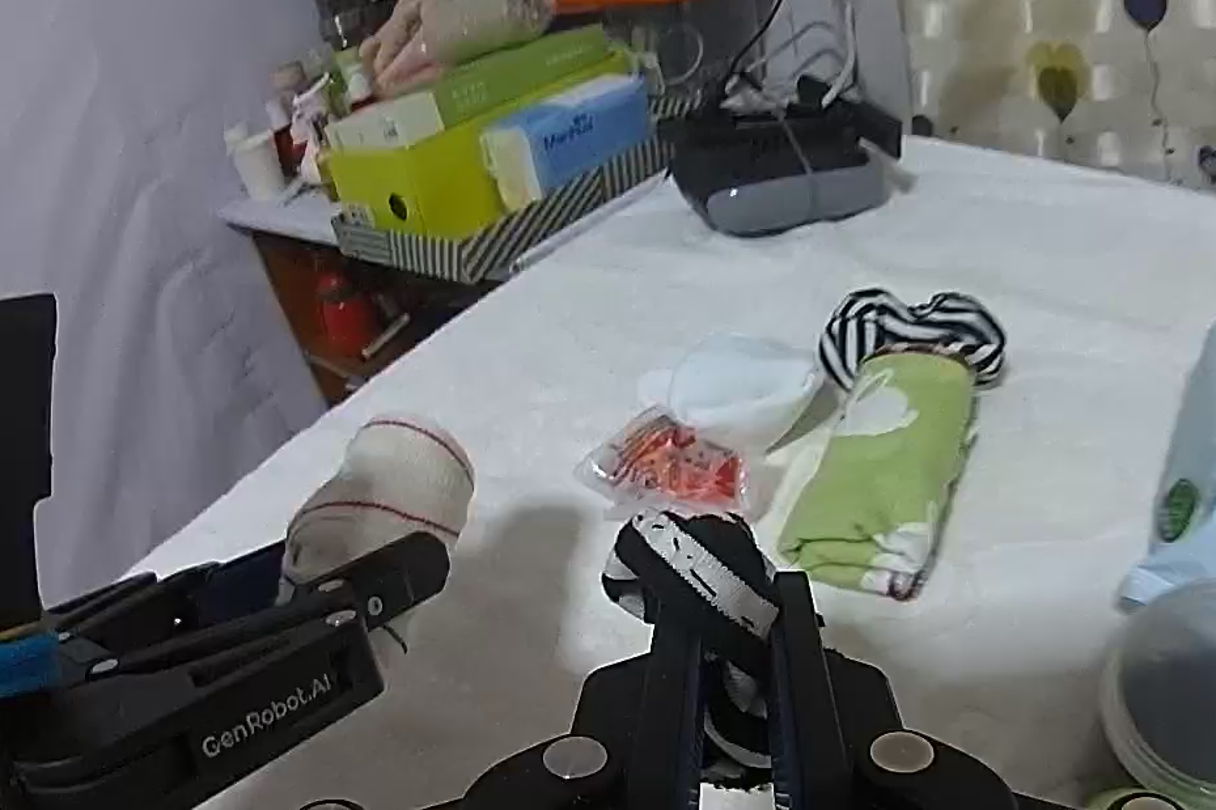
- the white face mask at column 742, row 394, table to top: 0.044 metres
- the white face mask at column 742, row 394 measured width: 0.056 metres
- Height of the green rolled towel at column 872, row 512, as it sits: 0.035 metres
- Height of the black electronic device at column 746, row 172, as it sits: 0.070 metres
